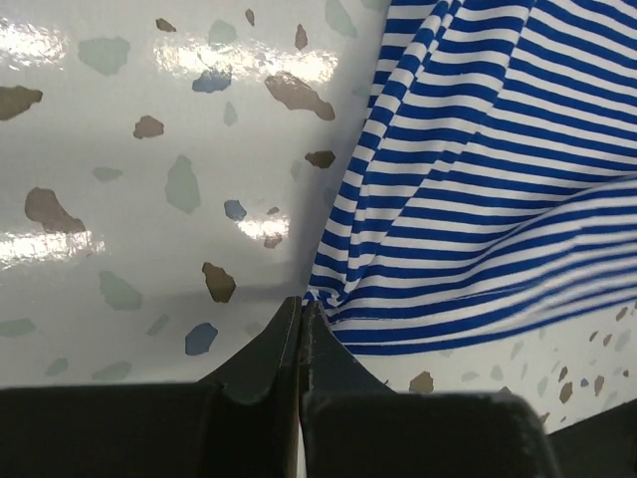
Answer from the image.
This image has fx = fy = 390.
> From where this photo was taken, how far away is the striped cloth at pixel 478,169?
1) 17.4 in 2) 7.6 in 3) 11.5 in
2
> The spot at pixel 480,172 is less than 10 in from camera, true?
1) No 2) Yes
2
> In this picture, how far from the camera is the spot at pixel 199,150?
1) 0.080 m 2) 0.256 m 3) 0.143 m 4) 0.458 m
3
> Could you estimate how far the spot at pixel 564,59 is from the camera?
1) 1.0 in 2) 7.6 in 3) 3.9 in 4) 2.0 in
2
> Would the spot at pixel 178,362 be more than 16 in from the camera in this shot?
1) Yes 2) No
2
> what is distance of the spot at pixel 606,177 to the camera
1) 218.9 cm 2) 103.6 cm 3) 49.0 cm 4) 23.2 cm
4
